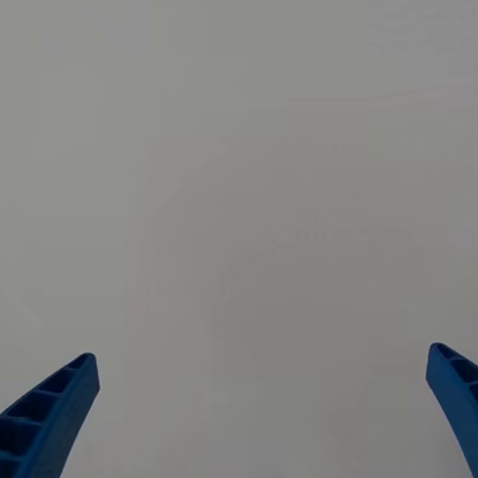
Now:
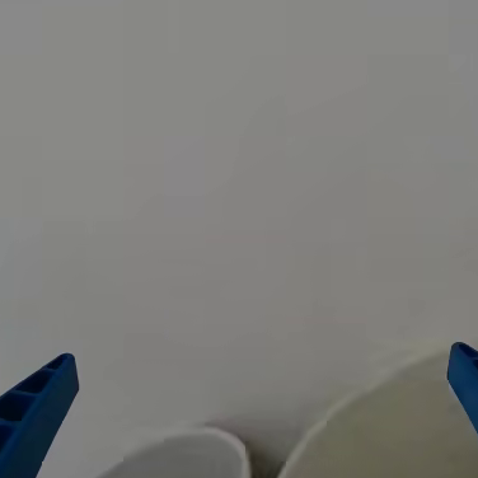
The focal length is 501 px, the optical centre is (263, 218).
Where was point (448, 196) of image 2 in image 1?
out of view
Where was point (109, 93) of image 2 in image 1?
out of view
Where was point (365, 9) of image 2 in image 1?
out of view
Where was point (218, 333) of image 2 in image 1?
out of view
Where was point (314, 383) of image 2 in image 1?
out of view
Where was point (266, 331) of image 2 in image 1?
out of view
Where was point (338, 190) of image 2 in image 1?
out of view
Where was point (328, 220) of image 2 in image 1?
out of view
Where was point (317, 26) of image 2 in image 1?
out of view
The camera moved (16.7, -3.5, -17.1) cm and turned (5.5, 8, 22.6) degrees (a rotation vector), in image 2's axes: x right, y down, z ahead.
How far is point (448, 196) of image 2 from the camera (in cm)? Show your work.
Match in image 1: out of view, so can't triangulate
Depth by eye ≈ 28.5 cm
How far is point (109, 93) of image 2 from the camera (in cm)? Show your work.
Match in image 1: out of view, so can't triangulate
Depth by eye ≈ 34.8 cm
